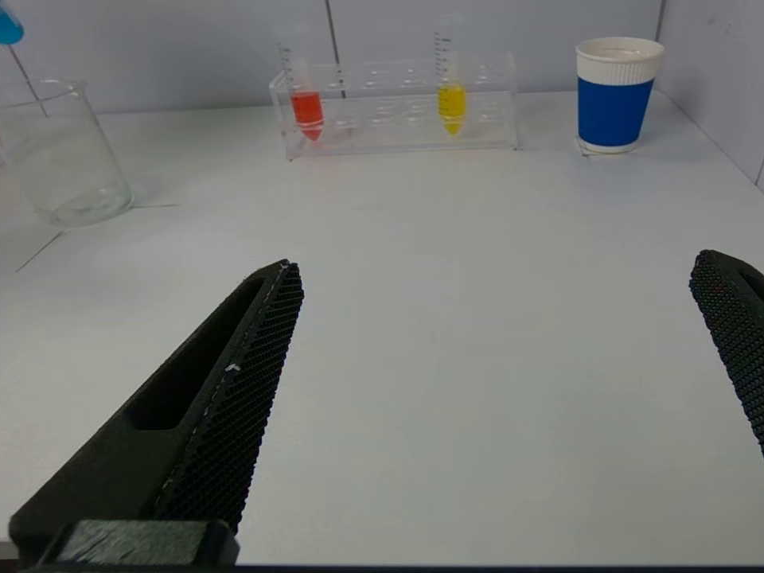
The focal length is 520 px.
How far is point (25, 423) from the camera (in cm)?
27.4
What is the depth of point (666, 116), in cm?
57.0
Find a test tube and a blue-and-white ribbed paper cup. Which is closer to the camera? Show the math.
Test tube: pixel (447, 42), depth: about 49.5 cm
Blue-and-white ribbed paper cup: pixel (617, 60), depth: about 43.9 cm
Depths: 43.9 < 49.5
Closer: blue-and-white ribbed paper cup
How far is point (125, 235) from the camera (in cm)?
42.6
